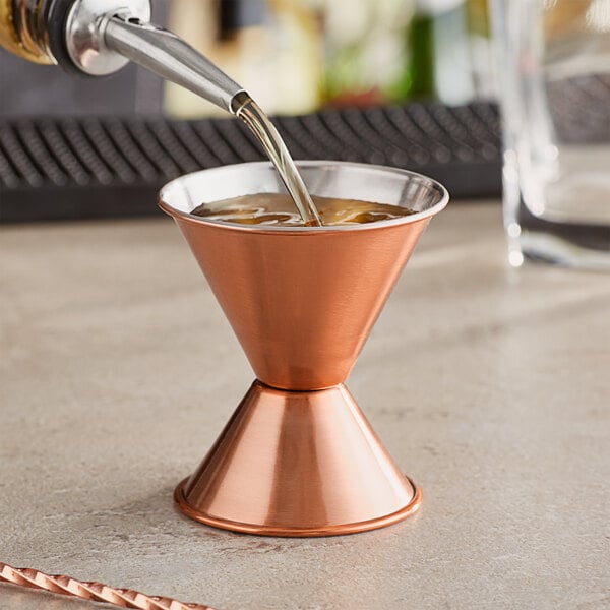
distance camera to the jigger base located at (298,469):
13.7 inches
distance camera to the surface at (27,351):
18.1 inches
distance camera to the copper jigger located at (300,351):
13.7 inches
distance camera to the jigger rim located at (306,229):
12.8 inches
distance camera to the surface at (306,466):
13.8 inches
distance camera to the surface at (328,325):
13.5 inches
